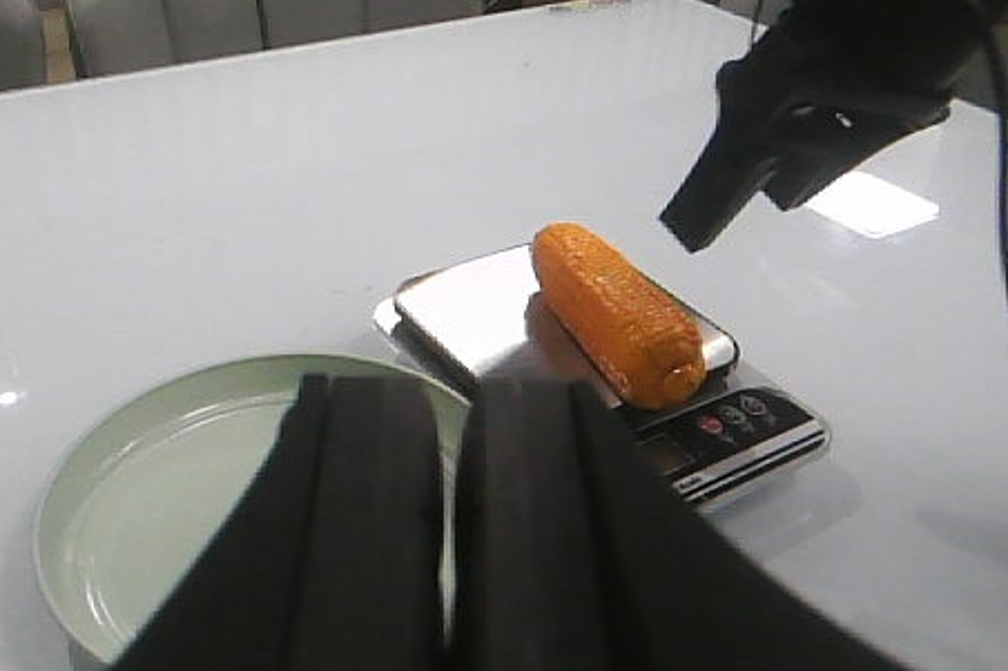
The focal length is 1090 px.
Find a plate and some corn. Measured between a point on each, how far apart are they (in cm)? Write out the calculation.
Plate: at (141, 493), depth: about 47.1 cm
Corn: at (625, 322), depth: about 49.4 cm
Offset in the image plane: about 22.3 cm
Depth offset = 49.4 - 47.1 = 2.3 cm
Distance = sqrt(offset in the image plane^2 + depth offset^2) = sqrt(22.3^2 + 2.3^2) = 22.4 cm
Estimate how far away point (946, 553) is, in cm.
48.1
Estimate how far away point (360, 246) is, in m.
0.694
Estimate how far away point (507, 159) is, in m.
0.821
